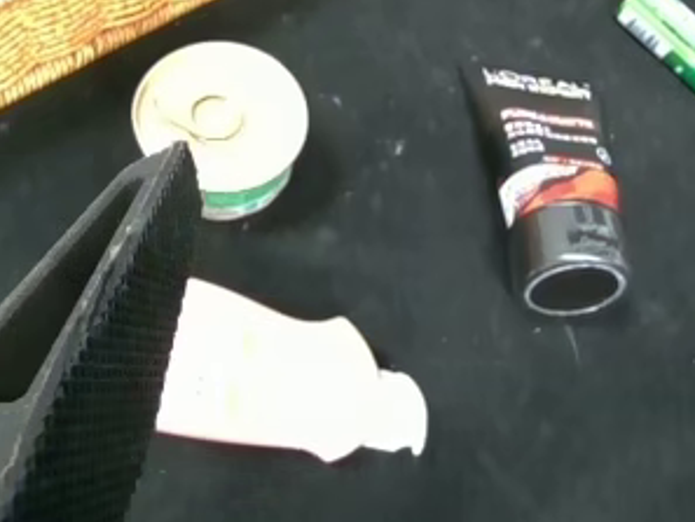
Give your best guess for how wide the tube at (537,111) is.
4.7 centimetres
Depth-wise, which is further back, the tube at (537,111) or the can at (221,99)?
the tube
